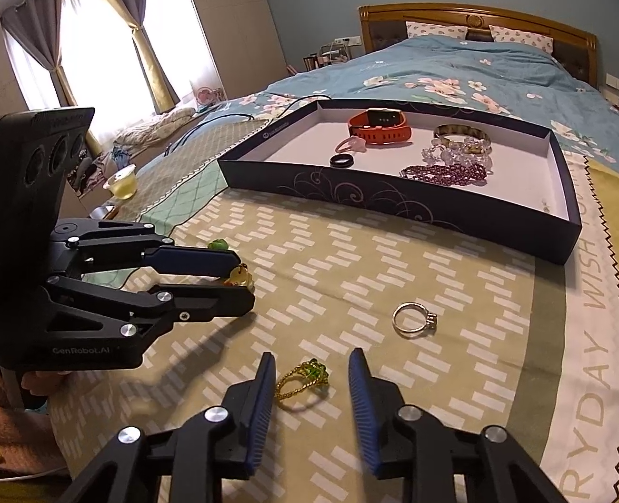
<question>Tell me the distance from the viewpoint to the green stone at [304, 380]. Measure in metres.</question>
<answer>0.124 meters.</answer>
<question>Tell me the distance from the viewpoint to point [257, 149]. Measure in metres.</question>
<answer>0.306 meters.</answer>
<question>Tell me the distance from the viewpoint to point [154, 437]. Measure in metres.</question>
<answer>0.062 meters.</answer>
<question>Tell me the distance from the viewpoint to point [372, 231]. Measure in metres.</question>
<answer>0.190 meters.</answer>
